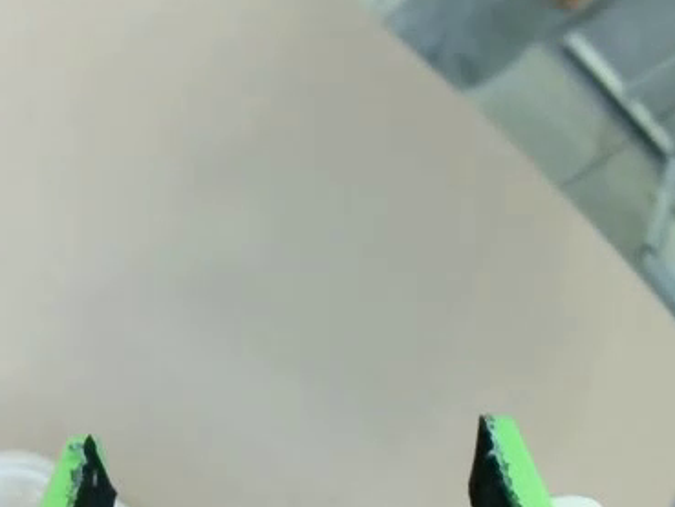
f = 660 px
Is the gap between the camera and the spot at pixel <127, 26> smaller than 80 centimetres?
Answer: yes
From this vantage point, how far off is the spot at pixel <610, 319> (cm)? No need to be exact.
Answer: approximately 53 centimetres
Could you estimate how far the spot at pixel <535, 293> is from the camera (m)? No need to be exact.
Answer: approximately 0.51 metres
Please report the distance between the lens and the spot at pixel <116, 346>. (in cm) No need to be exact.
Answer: approximately 38 centimetres
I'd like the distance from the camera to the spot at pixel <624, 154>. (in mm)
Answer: approximately 1775 millimetres
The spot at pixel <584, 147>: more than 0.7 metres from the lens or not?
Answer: yes
